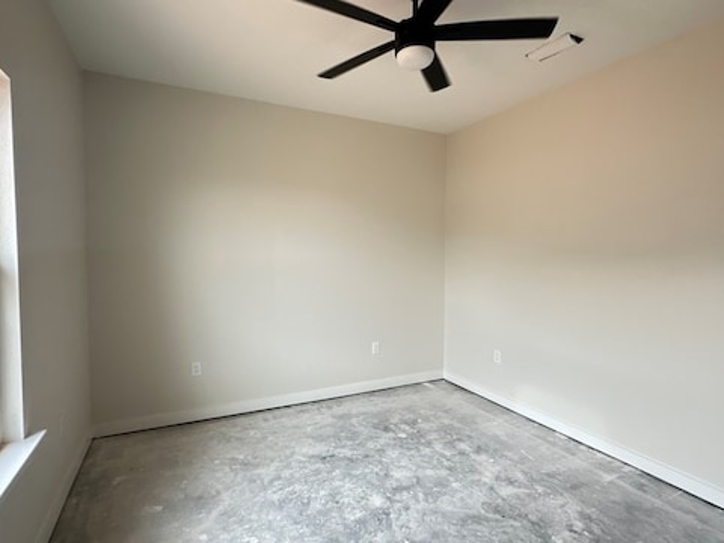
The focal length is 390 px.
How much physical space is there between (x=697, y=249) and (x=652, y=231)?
261mm

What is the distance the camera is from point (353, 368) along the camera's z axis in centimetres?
381

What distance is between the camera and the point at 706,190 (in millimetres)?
2196

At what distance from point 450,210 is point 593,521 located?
115 inches

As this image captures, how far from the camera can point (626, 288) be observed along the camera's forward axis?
2.59m

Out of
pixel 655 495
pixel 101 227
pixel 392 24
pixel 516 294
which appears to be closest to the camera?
pixel 392 24

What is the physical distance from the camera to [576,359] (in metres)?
2.91

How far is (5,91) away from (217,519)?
216 centimetres

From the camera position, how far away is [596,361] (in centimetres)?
278

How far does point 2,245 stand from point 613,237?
3.35 meters

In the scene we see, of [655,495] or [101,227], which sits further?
[101,227]

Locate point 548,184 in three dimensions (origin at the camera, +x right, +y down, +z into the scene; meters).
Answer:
(1.49, -0.69, 3.11)

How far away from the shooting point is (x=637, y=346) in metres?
2.53

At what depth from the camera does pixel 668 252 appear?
237cm

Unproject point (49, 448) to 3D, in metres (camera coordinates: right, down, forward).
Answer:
(-1.52, 0.86, 1.89)

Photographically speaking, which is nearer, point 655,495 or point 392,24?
point 392,24

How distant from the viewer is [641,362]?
2510 mm

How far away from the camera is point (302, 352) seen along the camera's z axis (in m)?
3.56

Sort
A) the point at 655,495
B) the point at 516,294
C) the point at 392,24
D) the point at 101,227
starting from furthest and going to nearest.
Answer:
the point at 516,294
the point at 101,227
the point at 655,495
the point at 392,24

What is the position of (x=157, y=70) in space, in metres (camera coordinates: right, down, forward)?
(-1.44, -1.42, 2.74)

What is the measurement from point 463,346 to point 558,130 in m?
2.16

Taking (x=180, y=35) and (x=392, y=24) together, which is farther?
(x=180, y=35)

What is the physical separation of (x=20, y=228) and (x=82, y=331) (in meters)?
1.26
